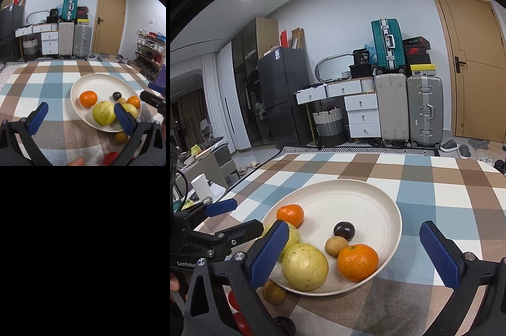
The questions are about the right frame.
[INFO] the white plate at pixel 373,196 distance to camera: 9.2 inches.
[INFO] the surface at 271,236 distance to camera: 3.3 inches.
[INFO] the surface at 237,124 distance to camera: 94.0 inches.
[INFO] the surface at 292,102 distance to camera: 69.1 inches.
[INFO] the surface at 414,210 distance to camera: 8.2 inches.
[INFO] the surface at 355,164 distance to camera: 14.6 inches.
